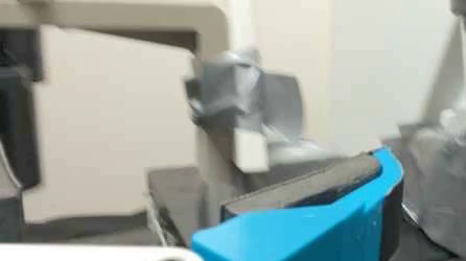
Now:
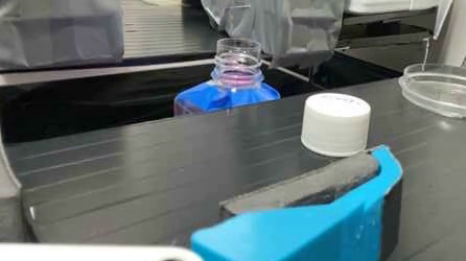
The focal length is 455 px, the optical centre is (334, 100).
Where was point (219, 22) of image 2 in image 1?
[415, 218]
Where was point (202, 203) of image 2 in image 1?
out of view
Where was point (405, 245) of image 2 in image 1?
out of view
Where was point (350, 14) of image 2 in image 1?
out of view
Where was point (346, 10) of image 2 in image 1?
out of view
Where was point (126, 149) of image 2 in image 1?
out of view
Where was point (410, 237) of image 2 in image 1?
out of view
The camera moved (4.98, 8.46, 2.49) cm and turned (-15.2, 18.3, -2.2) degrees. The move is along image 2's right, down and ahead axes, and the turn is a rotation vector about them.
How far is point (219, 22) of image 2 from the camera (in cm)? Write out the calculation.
In image 1: (415, 218)
Lens distortion: small
With the camera's turn undone = (415, 218) rotated by (15.2, -18.3, 2.2) degrees = (265, 94)
Disparity in y = 94 − 22 = 72 px
Pixels from centre = 94 − 100 = -6 px
Depth = (focal length × move down − pixels from centre × move ahead) / disparity = (455 × 8.46 − (-6) × 2.49) / 72 = (3849.3 − (-14.94)) / 72 = 3864.24 / 72 = 53.7 cm
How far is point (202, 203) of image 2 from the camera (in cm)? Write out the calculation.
In image 1: out of view, so can't triangulate
Depth ≈ 20.2 cm
